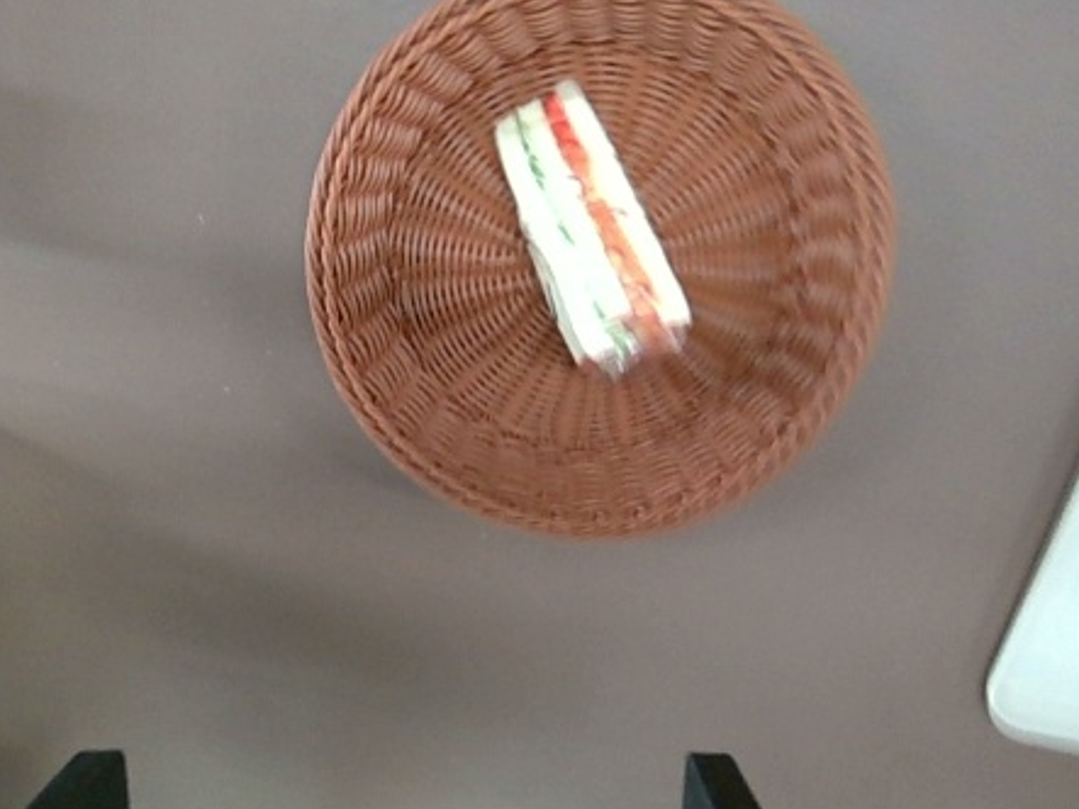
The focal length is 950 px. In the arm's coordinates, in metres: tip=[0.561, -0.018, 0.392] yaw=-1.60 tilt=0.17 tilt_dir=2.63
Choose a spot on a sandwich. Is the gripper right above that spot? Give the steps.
Sandwich: at (590, 232)
Where the gripper would land: (513, 342)
Error right in the picture ≈ 0.039 m
Error up in the picture ≈ 0.067 m
Picture right, in the arm's axes = (cos(yaw), sin(yaw)) = (cos(-1.60), sin(-1.60)) = (-0.029, -1.000)
Picture up, in the arm's axes = (-sin(yaw), cos(yaw)) = (1.000, -0.029)
Move = error right * picture right + error up * picture up = 0.039 * (-0.029, -1.000) + 0.067 * (1.000, -0.029) = (0.066, -0.041) m
Target = tip + move = (0.561, -0.018) + (0.066, -0.041) = (0.627, -0.059) m
Length of the move = sqrt(0.066^2 + (-0.041)^2) = 0.078 m
Lined up (within 0.02 m)? 0.078 >= 0.02, so no
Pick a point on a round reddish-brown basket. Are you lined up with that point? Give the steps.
Round reddish-brown basket: at (405, 332)
Where the gripper would land: (513, 342)
Error right in the picture ≈ -0.061 m
Error up in the picture ≈ 0.005 m
Picture right, in the arm's axes = (cos(yaw), sin(yaw)) = (cos(-1.60), sin(-1.60)) = (-0.029, -1.000)
Picture up, in the arm's axes = (-sin(yaw), cos(yaw)) = (1.000, -0.029)
Move = error right * picture right + error up * picture up = -0.061 * (-0.029, -1.000) + 0.005 * (1.000, -0.029) = (0.007, 0.061) m
Target = tip + move = (0.561, -0.018) + (0.007, 0.061) = (0.568, 0.043) m
Length of the move = sqrt(0.007^2 + 0.061^2) = 0.061 m
Lined up (within 0.02 m)? 0.061 >= 0.02, so no
